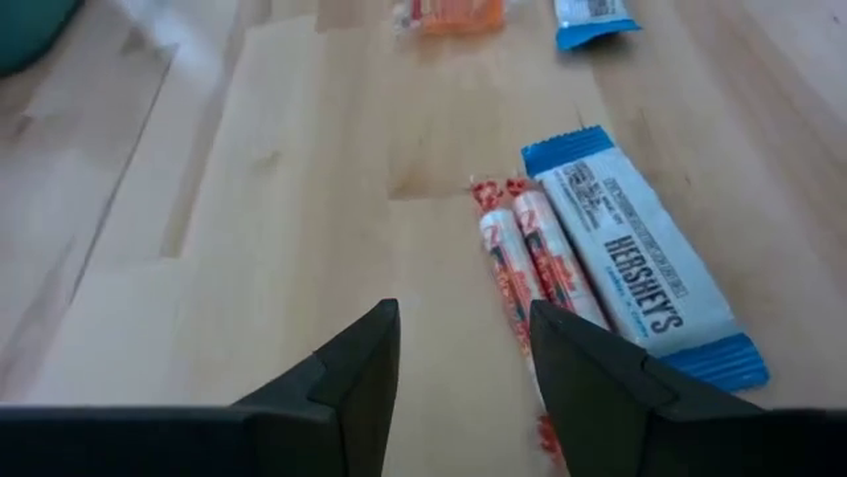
**How far off are the gripper fingertips from the blue-and-white bar in centimetres?**
approx. 5.8 cm

